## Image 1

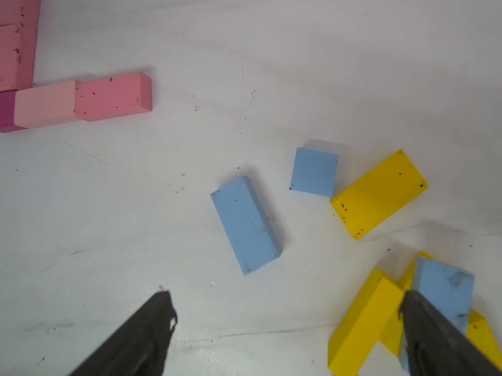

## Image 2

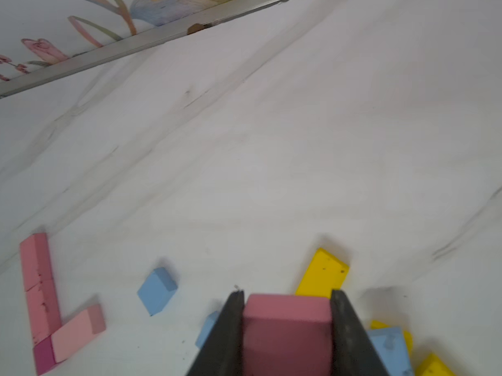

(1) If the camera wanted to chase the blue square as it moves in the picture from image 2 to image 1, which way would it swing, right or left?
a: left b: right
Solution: b
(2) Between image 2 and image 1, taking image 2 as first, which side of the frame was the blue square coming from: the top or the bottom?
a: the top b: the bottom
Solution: b
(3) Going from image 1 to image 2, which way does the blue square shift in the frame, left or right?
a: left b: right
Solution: a
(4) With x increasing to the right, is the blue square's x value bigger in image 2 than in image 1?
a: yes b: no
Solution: b
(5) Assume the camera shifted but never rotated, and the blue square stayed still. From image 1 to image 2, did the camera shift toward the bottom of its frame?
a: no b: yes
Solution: a
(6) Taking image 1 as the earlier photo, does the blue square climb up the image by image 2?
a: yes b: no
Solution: b
